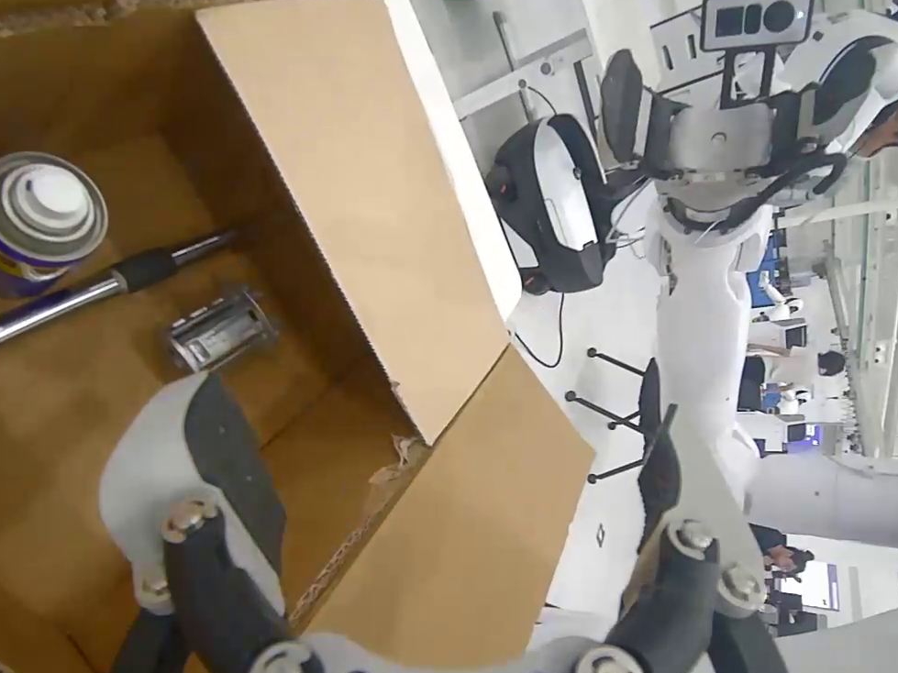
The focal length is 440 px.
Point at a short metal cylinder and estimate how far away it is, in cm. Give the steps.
Position in the image: (221, 339)
Opposite edges: (177, 356), (259, 305)
Apparent span = sqrt((259 - 177)^2 + (356 - 305)^2) = 97 px
Physical span: about 6.0 cm
Distance = focal length * physical span / apparent span = 440 * 6.0 / 97 = 27.2 cm
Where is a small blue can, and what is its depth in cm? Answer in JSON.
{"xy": [36, 223], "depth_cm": 17.8}
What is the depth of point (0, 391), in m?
0.217
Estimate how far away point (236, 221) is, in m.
0.319
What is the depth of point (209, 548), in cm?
7.2
